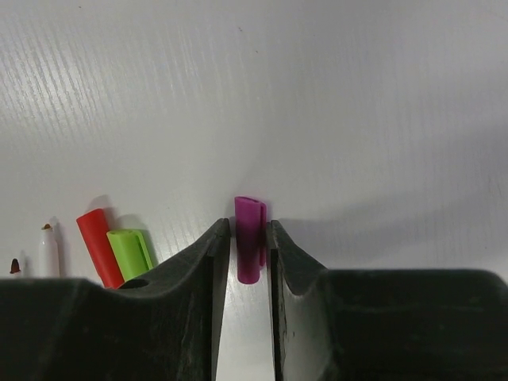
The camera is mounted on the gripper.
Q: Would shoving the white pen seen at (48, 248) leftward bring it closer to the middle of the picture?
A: No
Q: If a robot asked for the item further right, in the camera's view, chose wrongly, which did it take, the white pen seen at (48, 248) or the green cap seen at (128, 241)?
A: The white pen
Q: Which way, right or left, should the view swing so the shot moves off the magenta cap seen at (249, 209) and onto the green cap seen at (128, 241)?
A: Left
